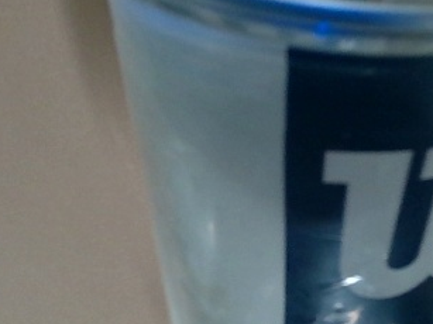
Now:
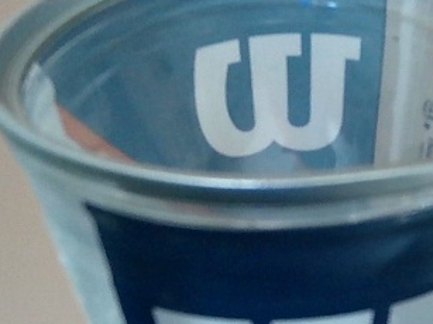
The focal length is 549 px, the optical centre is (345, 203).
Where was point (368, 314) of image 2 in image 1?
moved
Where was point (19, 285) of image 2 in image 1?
out of view
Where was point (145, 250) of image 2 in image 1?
on the gripper
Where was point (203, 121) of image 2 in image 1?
out of view
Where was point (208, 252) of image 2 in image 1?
on the gripper
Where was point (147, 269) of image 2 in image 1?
on the gripper
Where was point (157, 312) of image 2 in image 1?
on the gripper
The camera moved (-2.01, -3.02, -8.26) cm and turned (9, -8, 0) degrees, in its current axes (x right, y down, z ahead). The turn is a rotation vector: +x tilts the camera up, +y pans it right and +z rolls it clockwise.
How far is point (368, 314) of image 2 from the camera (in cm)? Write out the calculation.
Match in image 1: it moved, so can't triangulate
Estimated depth ~ 6.9 cm
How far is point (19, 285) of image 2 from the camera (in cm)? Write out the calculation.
Match in image 1: out of view, so can't triangulate
Estimated depth ~ 29.3 cm
